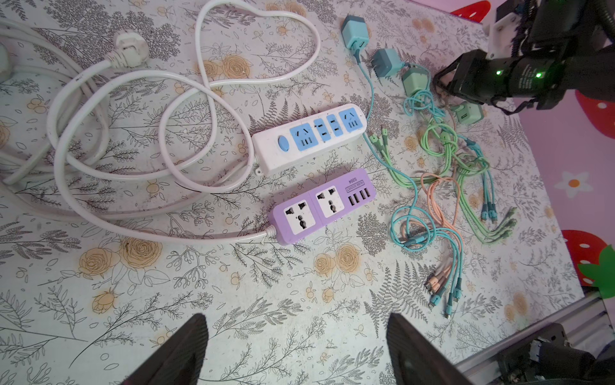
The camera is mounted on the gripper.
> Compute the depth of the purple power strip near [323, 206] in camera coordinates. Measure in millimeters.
That's 289mm.
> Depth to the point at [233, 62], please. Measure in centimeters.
The point at [233, 62] sits about 32.6cm away.
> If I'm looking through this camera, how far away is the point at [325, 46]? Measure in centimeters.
39.7cm, roughly.
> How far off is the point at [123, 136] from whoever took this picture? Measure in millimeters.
I'd estimate 257mm.
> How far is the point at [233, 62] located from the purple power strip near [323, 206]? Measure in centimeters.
Estimated: 24.6cm.
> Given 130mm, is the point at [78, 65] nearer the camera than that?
nope
